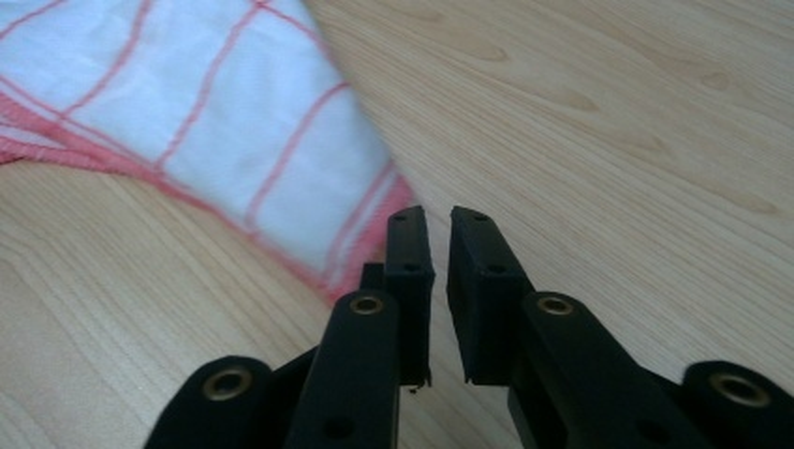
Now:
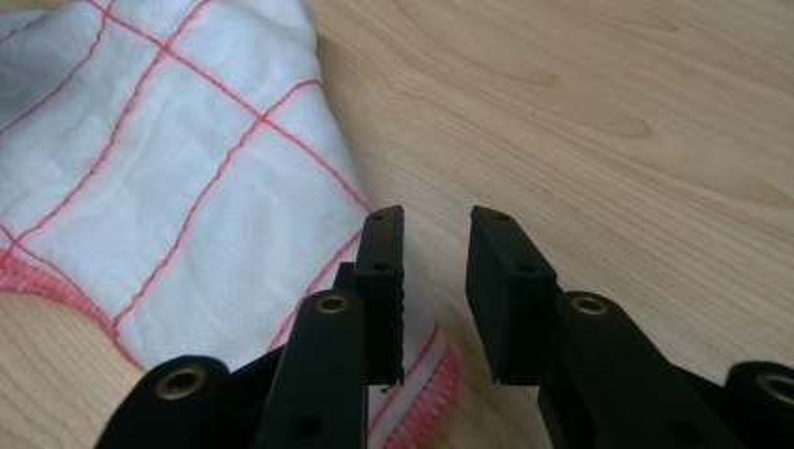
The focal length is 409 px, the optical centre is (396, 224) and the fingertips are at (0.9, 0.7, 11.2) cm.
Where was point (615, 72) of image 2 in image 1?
[487, 14]
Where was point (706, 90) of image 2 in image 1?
[553, 31]
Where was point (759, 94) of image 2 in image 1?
[590, 36]
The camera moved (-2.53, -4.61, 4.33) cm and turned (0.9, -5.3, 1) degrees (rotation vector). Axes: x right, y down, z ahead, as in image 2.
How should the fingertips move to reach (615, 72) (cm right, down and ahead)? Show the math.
Match in image 1: (487, 14)
Lens distortion: small
With the camera's turn undone = (487, 14) rotated by (-0.9, 5.3, -1) degrees = (523, 15)
Parallax in x = 523 - 615 = -92 px
Pixels from centre = 523 - 396 = 127 px
Depth = (focal length * move right - pixels from centre * move ahead) / parallax = (409 * (-2.53) - 127 * 4.33) / (-92) = (-1034.77 - 549.91) / (-92) = -1584.68 / (-92) = 17.2 cm
Right of the camera = (x - centre x) * depth / focal length = (615 - 396) * 17.2 / 409 = 9.2 cm
Down from the camera = (y - centre y) * depth / focal length = (72 - 224) * 17.2 / 409 = -6.4 cm
From the fingertips = (right, down, depth) - fingertips = (9.2, -6.4, 17.2) - (0.9, 0.7, 11.2) = (8.3, -7.1, 6.0) cm
Between the fingers? no
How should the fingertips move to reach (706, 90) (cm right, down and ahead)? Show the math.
Match in image 1: (553, 31)
Lens distortion: small
With the camera's turn undone = (553, 31) rotated by (-0.9, 5.3, -1) degrees = (593, 28)
Parallax in x = 593 - 706 = -113 px
Pixels from centre = 593 - 396 = 197 px
Depth = (focal length * move right - pixels from centre * move ahead) / parallax = (409 * (-2.53) - 197 * 4.33) / (-113) = (-1034.77 - 853.01) / (-113) = -1887.78 / (-113) = 16.7 cm
Right of the camera ~ 12.9 cm
Down from the camera ~ -5.5 cm
From the fingertips = (right, down, depth) - fingertips = (12.9, -5.5, 16.7) - (0.9, 0.7, 11.2) = (12.0, -6.2, 5.5) cm
Between the fingers? no
